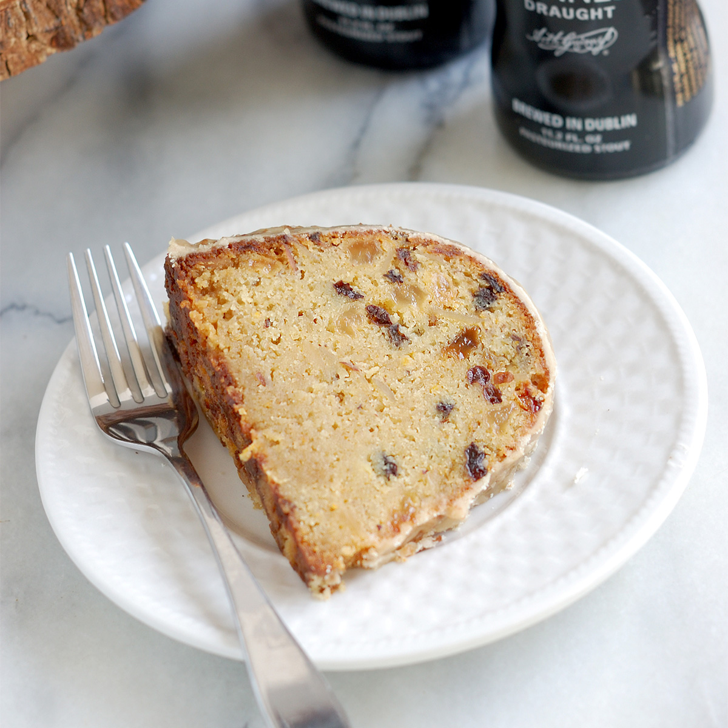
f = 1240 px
the fork tines at (138, 367) range from camera (cm) = 34
line length the fork tines at (138, 367) to the surface at (127, 136) (cm) = 14
farther of the surface at (127, 136) and the surface at (423, 463) = surface at (127, 136)
the surface at (656, 297) distance from viewpoint (cm) = 33
the white plate at (500, 545) camera distance (cm) = 30
camera depth of the surface at (309, 401) (cm) = 31
the surface at (656, 297) / the white plate at (500, 545) distance (cm) = 8
